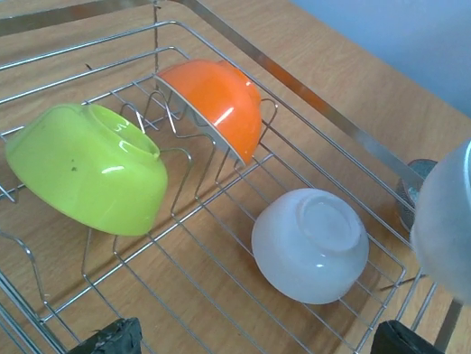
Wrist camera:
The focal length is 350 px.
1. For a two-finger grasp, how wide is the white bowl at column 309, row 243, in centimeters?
around 10 cm
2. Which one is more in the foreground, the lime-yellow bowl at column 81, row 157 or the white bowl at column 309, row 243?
the lime-yellow bowl
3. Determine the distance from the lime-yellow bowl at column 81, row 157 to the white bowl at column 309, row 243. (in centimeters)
around 18 cm
